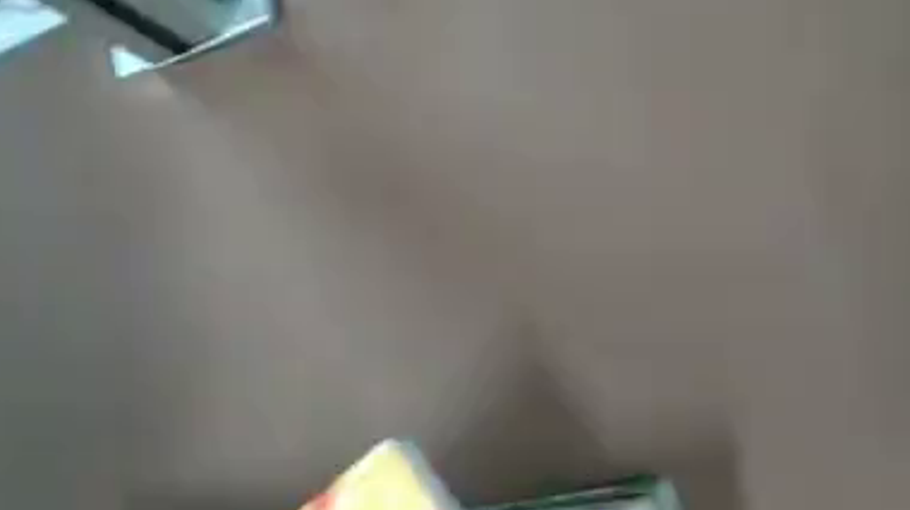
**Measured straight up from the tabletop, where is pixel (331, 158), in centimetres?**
0.0 cm

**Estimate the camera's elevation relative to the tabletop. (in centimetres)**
31.4 cm

